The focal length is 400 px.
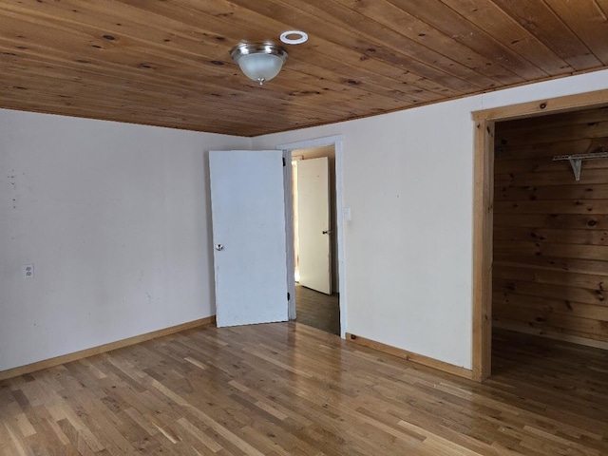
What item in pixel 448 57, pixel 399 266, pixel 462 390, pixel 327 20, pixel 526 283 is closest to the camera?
pixel 327 20

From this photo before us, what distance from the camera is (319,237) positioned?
5.74m

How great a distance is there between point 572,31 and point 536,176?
2.41 meters

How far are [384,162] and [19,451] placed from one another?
10.6 feet

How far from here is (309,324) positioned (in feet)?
14.5

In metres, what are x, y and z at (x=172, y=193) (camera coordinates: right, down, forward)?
(-1.40, -0.37, 4.24)

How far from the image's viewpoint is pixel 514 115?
2.74 m

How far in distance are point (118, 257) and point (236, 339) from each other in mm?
1395

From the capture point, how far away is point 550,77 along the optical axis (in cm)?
253

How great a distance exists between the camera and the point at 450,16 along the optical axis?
160cm

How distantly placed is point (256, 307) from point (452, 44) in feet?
11.1

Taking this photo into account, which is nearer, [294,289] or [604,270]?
[604,270]

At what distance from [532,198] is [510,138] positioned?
25.3 inches

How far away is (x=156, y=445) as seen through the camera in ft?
7.61

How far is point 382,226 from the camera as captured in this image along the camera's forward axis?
356 centimetres

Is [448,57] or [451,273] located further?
[451,273]

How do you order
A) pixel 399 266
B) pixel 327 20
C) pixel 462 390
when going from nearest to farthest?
pixel 327 20 → pixel 462 390 → pixel 399 266

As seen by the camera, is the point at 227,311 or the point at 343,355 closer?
the point at 343,355

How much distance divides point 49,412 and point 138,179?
215cm

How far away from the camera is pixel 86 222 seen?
3.63 m

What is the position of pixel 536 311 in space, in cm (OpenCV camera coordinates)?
(233, 84, 401)

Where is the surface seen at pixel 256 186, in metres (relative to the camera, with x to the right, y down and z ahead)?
(-0.53, -0.46, 4.43)

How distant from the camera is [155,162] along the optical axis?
408 cm
